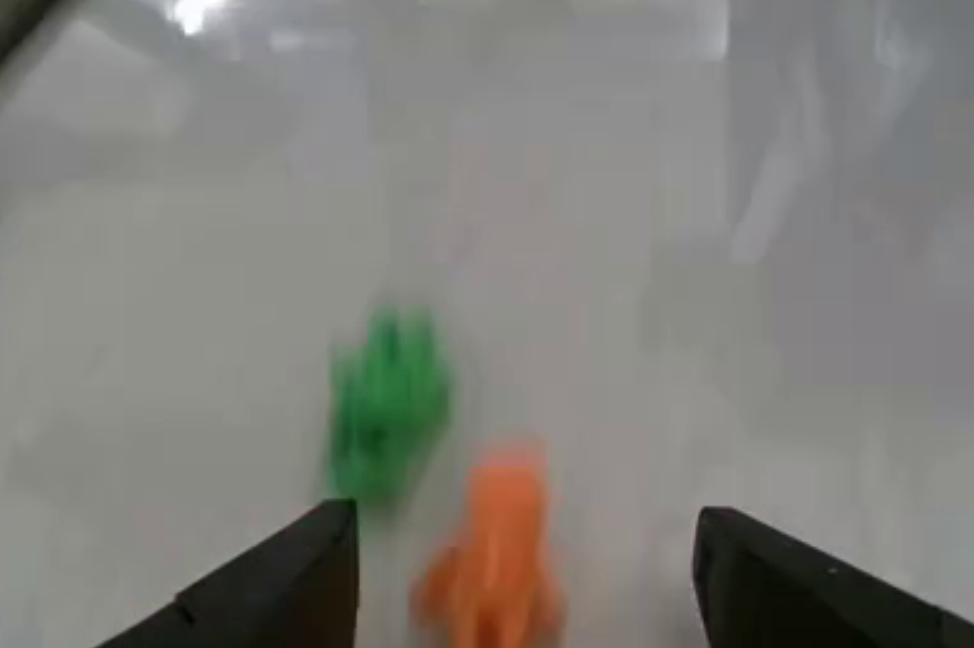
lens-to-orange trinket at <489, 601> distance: 119mm.
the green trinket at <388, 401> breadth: 21mm.
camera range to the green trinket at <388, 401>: 141mm.
